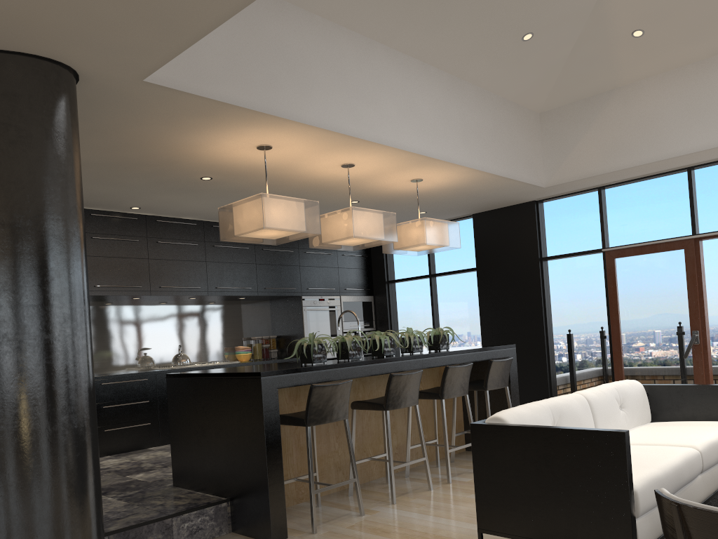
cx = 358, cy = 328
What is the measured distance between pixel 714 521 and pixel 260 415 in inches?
104

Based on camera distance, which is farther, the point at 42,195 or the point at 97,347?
the point at 97,347

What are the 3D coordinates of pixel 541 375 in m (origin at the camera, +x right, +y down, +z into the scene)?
(2.20, 0.56, 7.44)

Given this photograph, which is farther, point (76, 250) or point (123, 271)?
point (123, 271)

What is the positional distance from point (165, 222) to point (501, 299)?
412 cm

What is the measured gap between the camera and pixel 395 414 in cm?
563

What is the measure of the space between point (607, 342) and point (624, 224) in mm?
1307

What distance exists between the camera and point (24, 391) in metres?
2.96

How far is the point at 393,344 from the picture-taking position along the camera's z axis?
5.14 metres

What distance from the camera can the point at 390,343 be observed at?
16.8 feet

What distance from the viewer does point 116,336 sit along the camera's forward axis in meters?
7.09

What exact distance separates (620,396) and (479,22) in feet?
10.3

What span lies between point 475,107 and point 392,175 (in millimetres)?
1024

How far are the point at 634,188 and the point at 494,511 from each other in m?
4.87

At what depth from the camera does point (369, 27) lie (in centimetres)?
470

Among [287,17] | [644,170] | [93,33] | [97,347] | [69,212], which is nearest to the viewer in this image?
[93,33]

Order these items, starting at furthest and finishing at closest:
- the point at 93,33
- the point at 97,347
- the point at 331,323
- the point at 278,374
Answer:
the point at 331,323
the point at 97,347
the point at 278,374
the point at 93,33

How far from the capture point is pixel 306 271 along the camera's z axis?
8325 mm

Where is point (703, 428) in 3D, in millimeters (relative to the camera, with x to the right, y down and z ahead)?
(2188, 632, 3931)

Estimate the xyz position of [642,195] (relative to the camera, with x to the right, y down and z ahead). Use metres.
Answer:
(3.05, -1.43, 6.66)

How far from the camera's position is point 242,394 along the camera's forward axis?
3995 mm

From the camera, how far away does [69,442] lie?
306 centimetres

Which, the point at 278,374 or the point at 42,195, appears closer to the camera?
the point at 42,195
